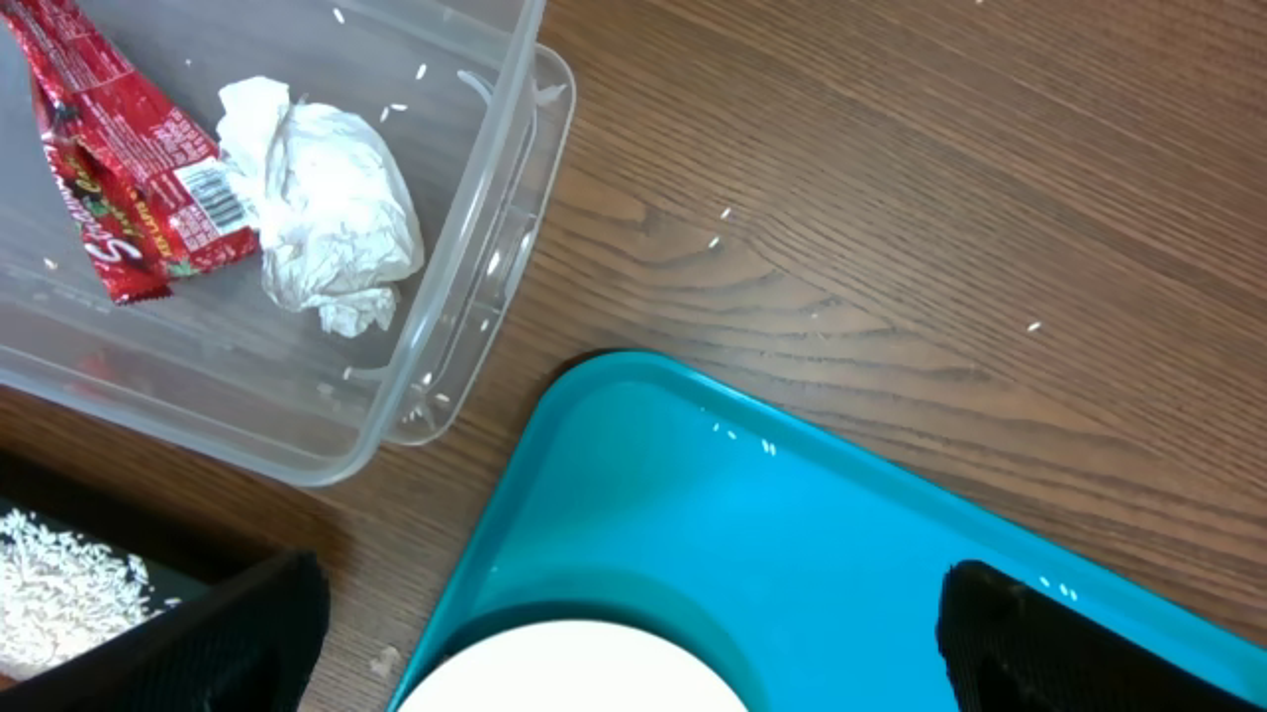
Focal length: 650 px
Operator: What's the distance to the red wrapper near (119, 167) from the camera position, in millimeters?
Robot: 234 millimeters
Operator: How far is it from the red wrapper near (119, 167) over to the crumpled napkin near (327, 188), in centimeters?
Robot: 7.0 centimeters
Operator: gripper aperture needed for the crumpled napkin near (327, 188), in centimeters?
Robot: 5.9 centimeters
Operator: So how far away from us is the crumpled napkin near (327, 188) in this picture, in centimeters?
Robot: 25.3 centimeters
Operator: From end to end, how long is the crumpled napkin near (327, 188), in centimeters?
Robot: 10.4 centimeters
